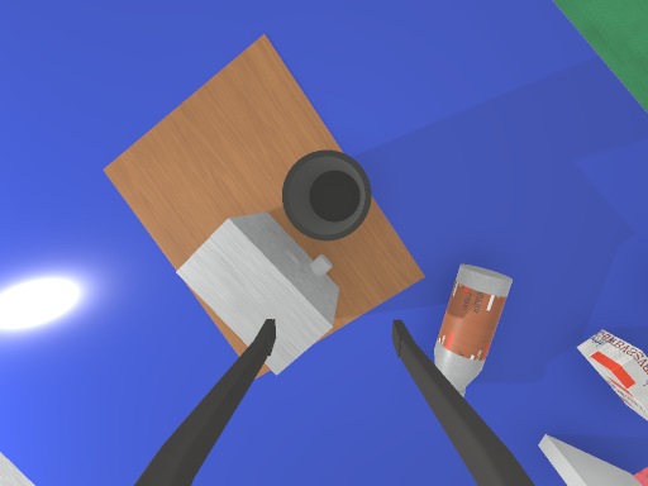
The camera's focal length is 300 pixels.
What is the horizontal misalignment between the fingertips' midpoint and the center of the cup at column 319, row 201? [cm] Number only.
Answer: 7
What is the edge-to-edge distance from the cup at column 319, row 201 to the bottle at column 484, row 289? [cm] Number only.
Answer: 10
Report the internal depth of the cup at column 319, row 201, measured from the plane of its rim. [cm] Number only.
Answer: 9
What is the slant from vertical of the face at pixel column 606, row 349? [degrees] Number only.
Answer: 0
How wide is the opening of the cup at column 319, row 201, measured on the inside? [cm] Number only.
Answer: 5
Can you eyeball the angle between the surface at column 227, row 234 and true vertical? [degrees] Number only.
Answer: 90
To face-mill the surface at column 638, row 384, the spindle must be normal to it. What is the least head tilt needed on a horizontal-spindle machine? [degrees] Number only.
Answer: 90
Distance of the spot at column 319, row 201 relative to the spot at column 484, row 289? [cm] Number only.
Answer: 17
